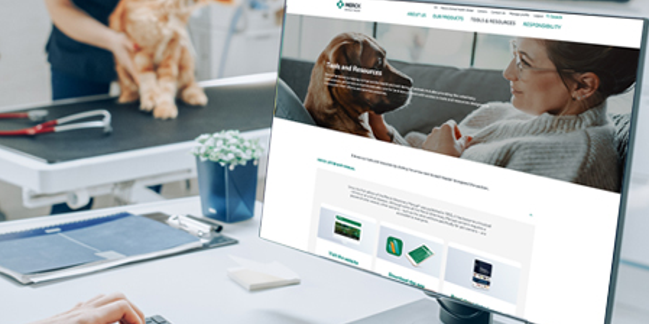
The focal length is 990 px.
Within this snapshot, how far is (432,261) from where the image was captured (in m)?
1.21

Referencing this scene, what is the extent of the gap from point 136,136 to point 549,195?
1412mm

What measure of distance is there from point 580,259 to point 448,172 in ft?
0.61

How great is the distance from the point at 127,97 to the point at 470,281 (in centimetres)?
168

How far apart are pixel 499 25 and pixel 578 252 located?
27cm

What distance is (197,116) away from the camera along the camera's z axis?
2.57 m

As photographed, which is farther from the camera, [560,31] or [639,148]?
[639,148]

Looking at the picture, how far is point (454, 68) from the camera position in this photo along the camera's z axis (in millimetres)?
1190

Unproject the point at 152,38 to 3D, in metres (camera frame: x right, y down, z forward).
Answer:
(-0.45, -0.32, 2.56)

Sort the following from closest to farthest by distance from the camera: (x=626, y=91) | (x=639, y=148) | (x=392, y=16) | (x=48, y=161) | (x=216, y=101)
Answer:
(x=626, y=91)
(x=392, y=16)
(x=48, y=161)
(x=216, y=101)
(x=639, y=148)

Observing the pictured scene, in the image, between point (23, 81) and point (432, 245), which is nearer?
point (432, 245)

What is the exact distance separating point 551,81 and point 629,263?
99.2 inches

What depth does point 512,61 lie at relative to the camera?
1135 millimetres

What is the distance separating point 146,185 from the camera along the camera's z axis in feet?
7.54

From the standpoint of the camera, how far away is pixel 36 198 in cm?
217

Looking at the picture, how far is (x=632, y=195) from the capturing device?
3397 mm

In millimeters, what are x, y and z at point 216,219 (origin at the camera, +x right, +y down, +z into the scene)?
(-193, 101, 1757)

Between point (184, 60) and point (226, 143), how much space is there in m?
0.98

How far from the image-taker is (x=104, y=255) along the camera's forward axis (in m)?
1.55

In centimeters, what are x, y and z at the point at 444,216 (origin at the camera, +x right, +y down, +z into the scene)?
(14, 6, 119)

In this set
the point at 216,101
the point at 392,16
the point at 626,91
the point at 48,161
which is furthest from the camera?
the point at 216,101

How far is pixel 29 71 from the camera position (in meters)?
3.63

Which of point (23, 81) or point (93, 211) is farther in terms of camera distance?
point (23, 81)
